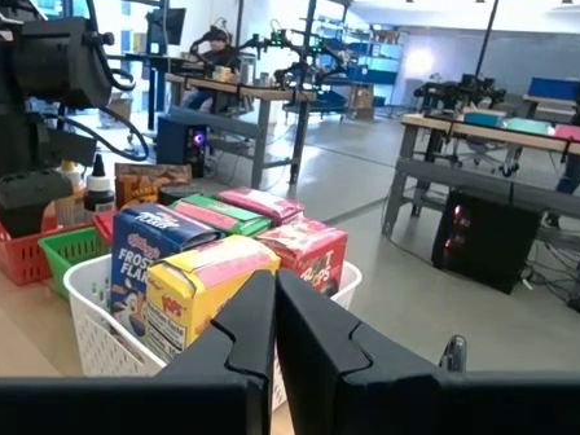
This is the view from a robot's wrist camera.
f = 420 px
I'd like the distance from the camera to the spot at pixel 57,310. Use cm. No need to be exact. Tell me briefly.

Estimated at 37 centimeters.

What is the Euclidean distance between the spot at pixel 377,282 and the spot at pixel 236,260 in cm? No need to be exact. Answer in a sentence.

It's about 174 centimeters.

Is the spot at pixel 236,260 at a shallower depth than the spot at pixel 315,262?

Yes

Not the pixel distance, the real one: how far is the spot at pixel 545,237 from the spot at pixel 315,262 in cm? No need to be exact. Tell me briefly.

approx 245 centimeters

Give me the depth of the spot at pixel 383,67. Use cm. No need to be exact. Tell me briefly.

About 401 centimeters.

What's the camera-distance offset of the spot at pixel 172,16 beyond the spot at pixel 545,237 in cm? No need to be exact. Tell me briefly.

by 75 centimeters

How far does the spot at pixel 377,282 lie from the point of view of this shot in cm? No need to be exact. Tell me briefly.

Looks like 191 centimeters.

Determine the distance from the spot at pixel 57,310 to the spot at pixel 172,16. Use cm. No need to be exact. Tell me briefly.

Somewhere around 324 centimeters.

